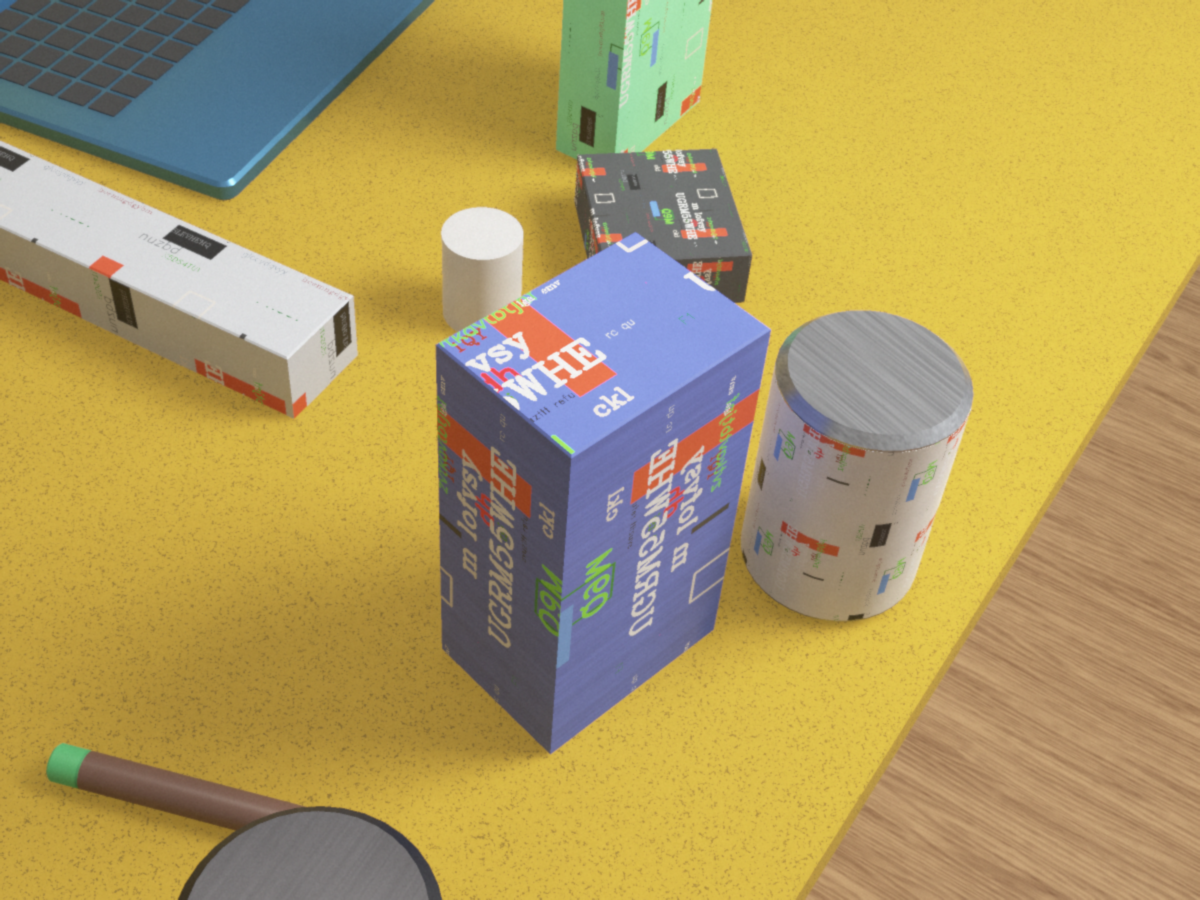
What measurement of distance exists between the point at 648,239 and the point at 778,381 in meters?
0.19

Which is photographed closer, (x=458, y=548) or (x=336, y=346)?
(x=458, y=548)

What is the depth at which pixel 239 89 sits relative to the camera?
845mm

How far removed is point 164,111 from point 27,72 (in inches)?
3.23

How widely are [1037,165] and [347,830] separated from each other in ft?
1.92

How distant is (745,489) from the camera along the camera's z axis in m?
0.69

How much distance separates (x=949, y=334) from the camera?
765 millimetres

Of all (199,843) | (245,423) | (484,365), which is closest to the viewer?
(484,365)

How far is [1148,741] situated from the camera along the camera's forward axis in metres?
1.42

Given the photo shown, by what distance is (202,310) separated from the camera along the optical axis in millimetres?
688

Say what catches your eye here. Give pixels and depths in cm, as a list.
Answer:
- can (852, 462): 56.9 cm
- marker (159, 788): 55.6 cm

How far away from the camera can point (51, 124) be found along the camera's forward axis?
81.5 centimetres

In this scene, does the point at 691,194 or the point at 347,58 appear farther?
the point at 347,58

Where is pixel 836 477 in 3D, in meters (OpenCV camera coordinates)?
(0.087, 0.010, 0.577)

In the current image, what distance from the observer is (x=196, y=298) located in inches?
27.30

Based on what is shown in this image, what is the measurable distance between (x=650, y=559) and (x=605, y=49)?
33.1cm

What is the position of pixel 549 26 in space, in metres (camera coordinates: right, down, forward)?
(-0.030, -0.249, 0.927)

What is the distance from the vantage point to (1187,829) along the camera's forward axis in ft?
4.47
